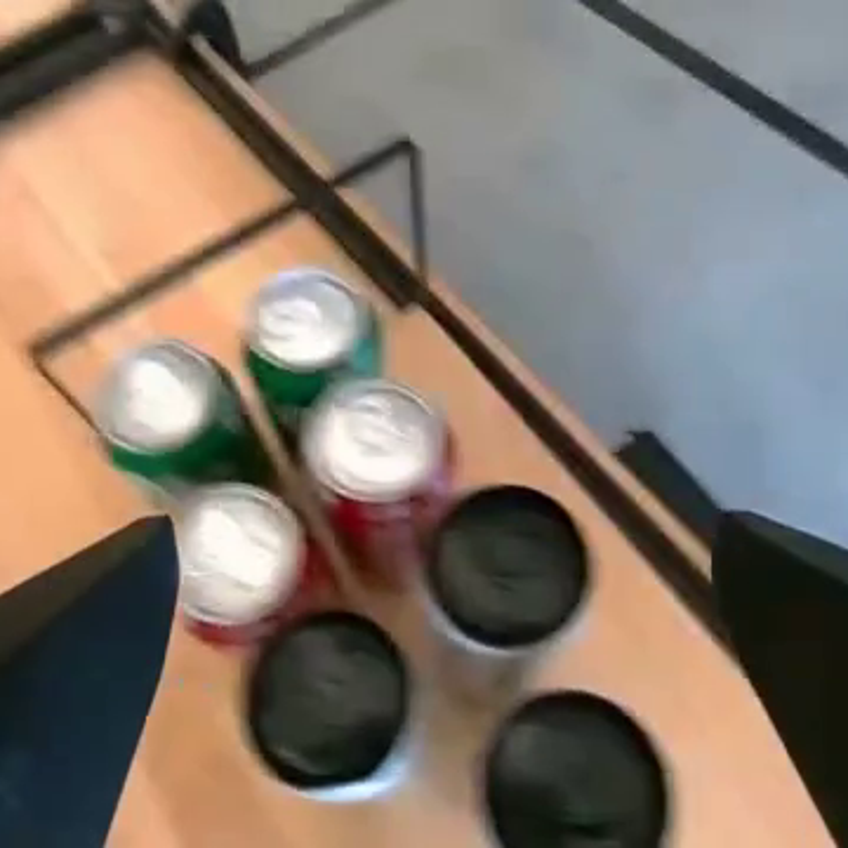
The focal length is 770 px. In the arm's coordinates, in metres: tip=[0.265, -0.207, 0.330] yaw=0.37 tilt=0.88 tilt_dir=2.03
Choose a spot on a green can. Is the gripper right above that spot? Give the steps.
Green can: pixel (170, 413)
Where the gripper would land: (453, 767)
Error right in the picture ≈ -0.111 m
Error up in the picture ≈ 0.123 m
Picture right, in the arm's axes = (cos(yaw), sin(yaw)) = (cos(0.37), sin(0.37)) = (0.932, 0.362)
Picture up, in the arm's axes = (-sin(yaw), cos(yaw)) = (-0.362, 0.932)
Move = error right × picture right + error up × picture up = -0.111 × (0.932, 0.362) + 0.123 × (-0.362, 0.932) = (-0.148, 0.074) m
Target = tip + move = (0.265, -0.207) + (-0.148, 0.074) = (0.117, -0.133) m
Distance to move = √((-0.148)² + 0.074²) = 0.165 m
Lined up (within 0.02 m)? 0.165 ≥ 0.02, so no
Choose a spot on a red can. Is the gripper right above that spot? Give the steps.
Red can: pixel (255, 568)
Where the gripper would land: (453, 767)
Error right in the picture ≈ -0.070 m
Error up in the picture ≈ 0.055 m
Picture right, in the arm's axes = (cos(yaw), sin(yaw)) = (cos(0.37), sin(0.37)) = (0.932, 0.362)
Picture up, in the arm's axes = (-sin(yaw), cos(yaw)) = (-0.362, 0.932)
Move = error right × picture right + error up × picture up = -0.070 × (0.932, 0.362) + 0.055 × (-0.362, 0.932) = (-0.085, 0.026) m
Target = tip + move = (0.265, -0.207) + (-0.085, 0.026) = (0.180, -0.181) m
Distance to move = √((-0.085)² + 0.026²) = 0.089 m
Lined up (within 0.02 m)? 0.089 ≥ 0.02, so no
